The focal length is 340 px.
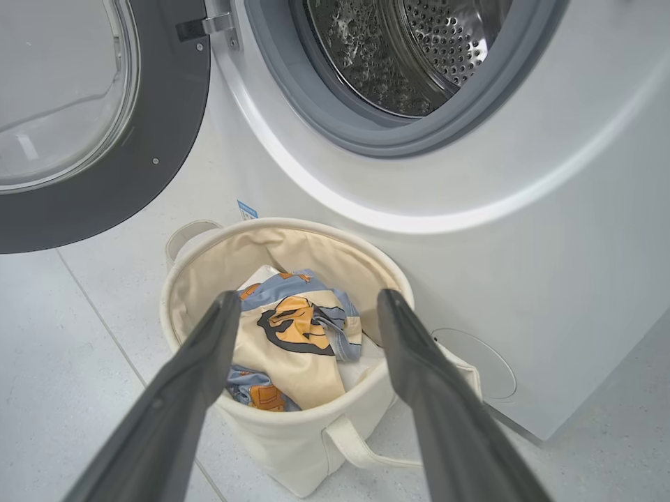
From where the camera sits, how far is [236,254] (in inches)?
19.98

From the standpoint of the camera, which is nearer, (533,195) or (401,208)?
(533,195)

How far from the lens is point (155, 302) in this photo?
68.7cm

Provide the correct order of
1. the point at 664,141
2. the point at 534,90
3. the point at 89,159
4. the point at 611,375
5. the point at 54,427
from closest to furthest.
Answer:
the point at 664,141 < the point at 534,90 < the point at 611,375 < the point at 89,159 < the point at 54,427

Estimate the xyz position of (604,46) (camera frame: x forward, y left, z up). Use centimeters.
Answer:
(20.9, -16.1, 12.3)

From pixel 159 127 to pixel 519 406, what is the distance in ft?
1.821

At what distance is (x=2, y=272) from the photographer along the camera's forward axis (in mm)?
802

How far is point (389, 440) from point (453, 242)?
0.283m

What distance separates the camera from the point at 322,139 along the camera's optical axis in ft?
1.426

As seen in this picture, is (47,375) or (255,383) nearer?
(255,383)

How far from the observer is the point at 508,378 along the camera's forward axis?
0.400 meters

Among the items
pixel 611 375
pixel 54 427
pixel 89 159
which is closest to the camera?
pixel 611 375

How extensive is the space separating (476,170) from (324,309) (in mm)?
213

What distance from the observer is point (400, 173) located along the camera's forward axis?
37.7 cm

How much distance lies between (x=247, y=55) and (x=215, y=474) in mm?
550

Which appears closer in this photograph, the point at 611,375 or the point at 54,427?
the point at 611,375

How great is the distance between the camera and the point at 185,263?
1.438ft

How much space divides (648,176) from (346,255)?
1.025 feet

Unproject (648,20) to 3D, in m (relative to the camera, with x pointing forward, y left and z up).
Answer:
(0.188, -0.171, 0.126)

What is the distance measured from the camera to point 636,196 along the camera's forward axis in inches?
8.82

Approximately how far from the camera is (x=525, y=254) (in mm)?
301

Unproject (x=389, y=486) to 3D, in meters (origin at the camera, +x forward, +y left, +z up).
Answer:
(0.421, -0.065, -0.287)

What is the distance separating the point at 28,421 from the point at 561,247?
75.1 centimetres
